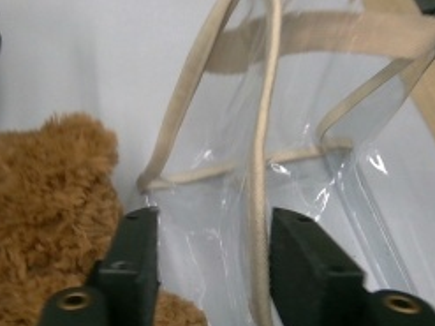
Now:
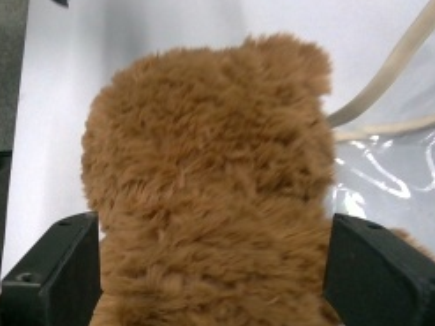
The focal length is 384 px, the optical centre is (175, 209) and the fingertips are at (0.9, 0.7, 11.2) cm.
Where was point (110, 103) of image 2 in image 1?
out of view
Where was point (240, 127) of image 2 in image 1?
[8, 218]
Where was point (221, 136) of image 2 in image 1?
out of view
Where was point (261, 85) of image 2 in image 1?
[40, 172]
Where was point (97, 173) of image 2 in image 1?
out of view
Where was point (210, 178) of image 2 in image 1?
out of view
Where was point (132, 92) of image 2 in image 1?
out of view
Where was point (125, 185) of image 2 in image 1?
out of view
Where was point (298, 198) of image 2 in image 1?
[63, 272]
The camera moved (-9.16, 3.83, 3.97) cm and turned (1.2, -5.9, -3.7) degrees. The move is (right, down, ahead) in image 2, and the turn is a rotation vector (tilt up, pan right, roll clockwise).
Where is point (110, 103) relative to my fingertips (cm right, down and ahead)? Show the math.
Same point in image 1: out of view, so can't triangulate
Depth by eye ≈ 18.0 cm
Right of the camera = (x - centre x) * depth / focal length = (110 - 175) * 18.0 / 384 = -3.0 cm
Down from the camera = (y - centre y) * depth / focal length = (103 - 209) * 18.0 / 384 = -5.0 cm
Offset = (right, down, depth) - fingertips = (-3.0, -5.0, 18.0) - (0.9, 0.7, 11.2) = (-3.9, -5.7, 6.8) cm
If I closed now, would that point be between the fingertips? no
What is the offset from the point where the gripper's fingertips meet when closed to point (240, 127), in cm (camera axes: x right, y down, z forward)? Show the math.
Same point in image 1: (8, 218)
Lens distortion: small
With the camera's turn undone = (8, 218) rotated by (-1.2, 5.9, 3.7) degrees = (53, 216)
Parallax in x = 53 - 240 = -187 px
Pixels from centre = 53 - 175 = -122 px
Depth = (focal length * move right - pixels from centre * move ahead) / parallax = (384 * (-9.16) - (-122) * 3.97) / (-187) = (-3517.44 - (-484.34)) / (-187) = -3033.1 / (-187) = 16.2 cm
Right of the camera = (x - centre x) * depth / focal length = (240 - 175) * 16.2 / 384 = 2.7 cm
Down from the camera = (y - centre y) * depth / focal length = (127 - 209) * 16.2 / 384 = -3.5 cm
Offset = (right, down, depth) - fingertips = (2.7, -3.5, 16.2) - (0.9, 0.7, 11.2) = (1.8, -4.2, 5.0) cm
If I closed now, would that point be between the fingertips? no
